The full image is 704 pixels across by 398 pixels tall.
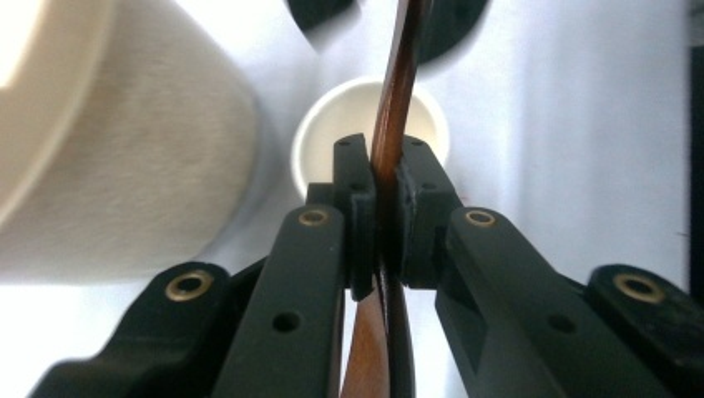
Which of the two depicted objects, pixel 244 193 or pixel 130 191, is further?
pixel 244 193

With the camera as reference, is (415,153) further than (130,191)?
No

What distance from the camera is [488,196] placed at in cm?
18.8

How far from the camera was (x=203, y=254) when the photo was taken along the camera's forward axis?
242mm

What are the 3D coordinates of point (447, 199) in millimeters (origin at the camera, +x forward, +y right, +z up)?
(85, 22, 0)

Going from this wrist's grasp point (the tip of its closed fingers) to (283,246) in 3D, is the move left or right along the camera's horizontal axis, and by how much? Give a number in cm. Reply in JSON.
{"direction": "left", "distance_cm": 1.8}

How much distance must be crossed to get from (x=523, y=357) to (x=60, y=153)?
0.478ft

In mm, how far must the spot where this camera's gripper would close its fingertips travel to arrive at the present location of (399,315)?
39

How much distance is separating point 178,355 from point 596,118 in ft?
0.67

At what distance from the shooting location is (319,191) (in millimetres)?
98

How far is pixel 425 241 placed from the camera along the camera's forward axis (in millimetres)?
88

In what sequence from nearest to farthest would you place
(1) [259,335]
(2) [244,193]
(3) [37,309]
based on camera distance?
(1) [259,335] < (2) [244,193] < (3) [37,309]

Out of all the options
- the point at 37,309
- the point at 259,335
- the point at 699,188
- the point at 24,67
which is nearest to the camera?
the point at 259,335

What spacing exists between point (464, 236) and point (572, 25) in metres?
0.18

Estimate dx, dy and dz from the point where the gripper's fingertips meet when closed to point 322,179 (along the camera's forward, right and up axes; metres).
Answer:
(0.051, -0.018, 0.004)

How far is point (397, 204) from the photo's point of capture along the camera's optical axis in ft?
0.32

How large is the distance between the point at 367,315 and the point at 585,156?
148 millimetres

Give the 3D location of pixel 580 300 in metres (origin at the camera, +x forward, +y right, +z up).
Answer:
(0.057, 0.036, -0.016)

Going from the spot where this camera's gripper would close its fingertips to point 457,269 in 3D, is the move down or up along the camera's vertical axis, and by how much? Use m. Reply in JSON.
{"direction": "down", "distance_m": 0.019}

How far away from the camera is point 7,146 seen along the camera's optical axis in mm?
101

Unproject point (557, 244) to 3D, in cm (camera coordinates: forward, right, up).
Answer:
(17.2, 9.8, -2.2)

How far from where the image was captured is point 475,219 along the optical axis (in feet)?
0.27

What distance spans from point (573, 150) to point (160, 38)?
198 mm

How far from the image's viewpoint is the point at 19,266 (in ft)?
0.46

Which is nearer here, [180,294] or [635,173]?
[180,294]

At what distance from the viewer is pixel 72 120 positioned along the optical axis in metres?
0.11

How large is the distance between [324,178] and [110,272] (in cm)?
11.9
